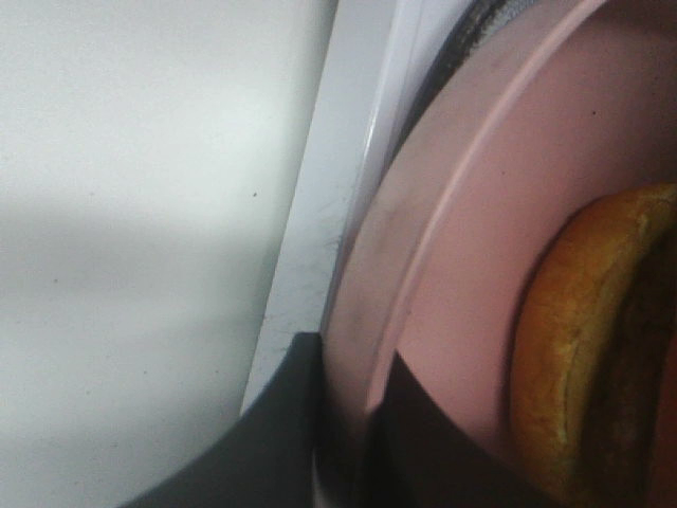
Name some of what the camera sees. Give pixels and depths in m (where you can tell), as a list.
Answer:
- bun [575,316]: 0.136 m
- plate [464,242]

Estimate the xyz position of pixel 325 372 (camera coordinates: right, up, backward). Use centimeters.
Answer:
(-0.3, -2.5, -9.8)

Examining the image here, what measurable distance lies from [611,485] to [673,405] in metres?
0.03

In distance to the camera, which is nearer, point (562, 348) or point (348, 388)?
point (348, 388)

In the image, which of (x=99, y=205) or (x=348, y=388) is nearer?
(x=348, y=388)

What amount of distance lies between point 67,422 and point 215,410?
1.76 inches

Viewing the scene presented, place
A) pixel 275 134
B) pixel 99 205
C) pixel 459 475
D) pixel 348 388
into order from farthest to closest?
pixel 275 134 → pixel 99 205 → pixel 348 388 → pixel 459 475

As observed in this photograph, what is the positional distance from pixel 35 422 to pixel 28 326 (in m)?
0.03

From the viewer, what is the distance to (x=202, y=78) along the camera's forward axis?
15.9cm

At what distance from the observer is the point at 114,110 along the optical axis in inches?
5.80

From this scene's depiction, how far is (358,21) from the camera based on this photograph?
0.14 meters

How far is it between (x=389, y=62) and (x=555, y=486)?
0.383ft

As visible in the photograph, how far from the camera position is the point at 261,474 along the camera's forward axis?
65mm

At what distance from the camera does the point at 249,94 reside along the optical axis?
167mm

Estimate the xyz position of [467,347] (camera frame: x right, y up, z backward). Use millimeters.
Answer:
(34, -30, -140)

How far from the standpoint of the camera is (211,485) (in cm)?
6.2

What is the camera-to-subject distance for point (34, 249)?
0.14m

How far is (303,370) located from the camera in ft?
0.32
